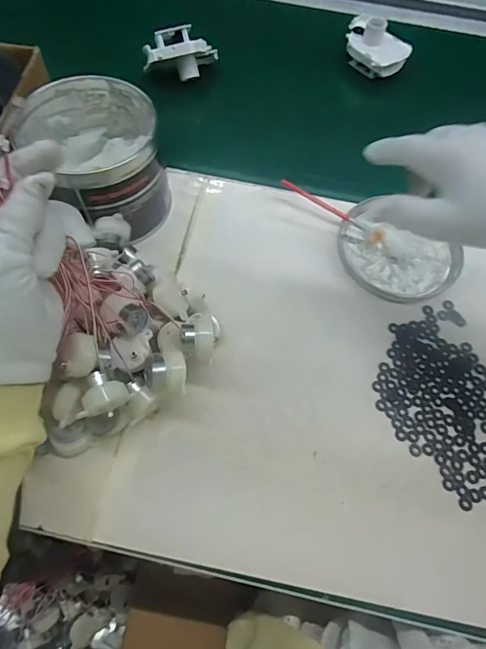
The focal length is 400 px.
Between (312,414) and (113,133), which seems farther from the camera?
(113,133)

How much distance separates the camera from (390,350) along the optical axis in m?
0.386

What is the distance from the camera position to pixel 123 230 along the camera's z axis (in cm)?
38.1

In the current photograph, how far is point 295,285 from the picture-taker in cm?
42.1

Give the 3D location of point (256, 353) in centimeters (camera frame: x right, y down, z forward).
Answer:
(1.3, 2.8, 37.8)

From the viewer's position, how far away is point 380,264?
0.430 m

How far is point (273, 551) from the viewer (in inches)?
12.18

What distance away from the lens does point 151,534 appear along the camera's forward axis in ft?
1.016

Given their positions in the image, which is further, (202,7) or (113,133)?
(202,7)

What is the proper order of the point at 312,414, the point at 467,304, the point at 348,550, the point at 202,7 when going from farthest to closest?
1. the point at 202,7
2. the point at 467,304
3. the point at 312,414
4. the point at 348,550

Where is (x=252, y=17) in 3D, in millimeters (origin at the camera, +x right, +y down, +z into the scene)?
(19, -604, 792)

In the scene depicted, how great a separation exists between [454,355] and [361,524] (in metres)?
0.181

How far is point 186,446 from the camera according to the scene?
33.5 cm

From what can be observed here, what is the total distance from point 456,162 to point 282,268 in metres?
0.195

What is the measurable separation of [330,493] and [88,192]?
0.331 m

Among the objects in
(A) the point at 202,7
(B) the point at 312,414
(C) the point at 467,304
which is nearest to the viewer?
(B) the point at 312,414

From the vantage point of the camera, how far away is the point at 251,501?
324mm

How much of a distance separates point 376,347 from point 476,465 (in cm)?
12.8

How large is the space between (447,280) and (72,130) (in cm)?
42.1

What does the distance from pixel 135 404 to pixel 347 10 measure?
67.5 cm

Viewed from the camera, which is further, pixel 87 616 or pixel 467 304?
pixel 87 616

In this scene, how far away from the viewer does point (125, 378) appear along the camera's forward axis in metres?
0.319

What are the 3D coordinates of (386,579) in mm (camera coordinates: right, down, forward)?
(108, 191, 302)
